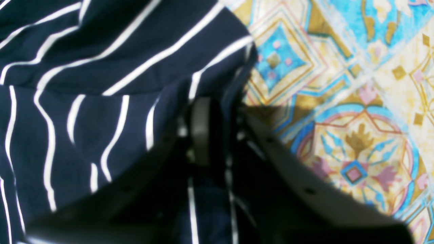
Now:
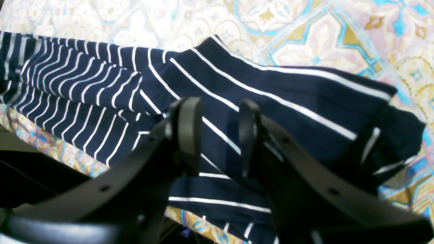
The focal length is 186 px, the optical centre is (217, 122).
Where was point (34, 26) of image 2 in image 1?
out of view
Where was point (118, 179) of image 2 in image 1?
on the gripper
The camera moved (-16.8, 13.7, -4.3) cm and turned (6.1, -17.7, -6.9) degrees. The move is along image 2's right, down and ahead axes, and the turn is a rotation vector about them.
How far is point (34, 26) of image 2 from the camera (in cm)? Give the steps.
Same point in image 1: out of view, so can't triangulate
Depth by eye ~ 35.3 cm
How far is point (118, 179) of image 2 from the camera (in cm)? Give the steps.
Same point in image 1: it moves with the camera, so can't triangulate
Depth by eye ~ 6.0 cm
